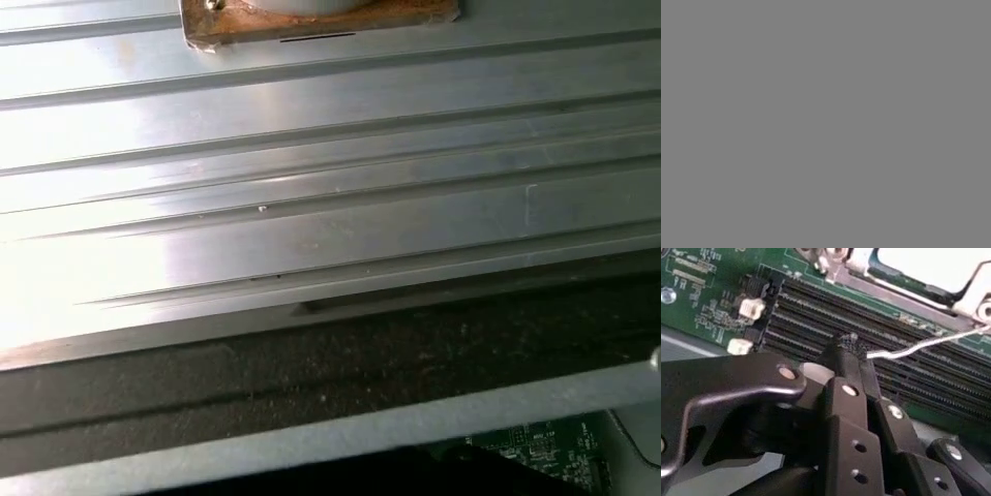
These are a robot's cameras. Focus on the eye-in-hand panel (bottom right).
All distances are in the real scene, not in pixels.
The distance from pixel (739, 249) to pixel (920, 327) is 87 mm.
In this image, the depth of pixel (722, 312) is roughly 196 mm.
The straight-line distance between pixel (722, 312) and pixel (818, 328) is 46 mm.
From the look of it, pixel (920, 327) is 192 mm from the camera.
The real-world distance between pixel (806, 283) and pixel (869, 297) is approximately 29 mm.
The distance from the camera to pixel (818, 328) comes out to 194 mm.
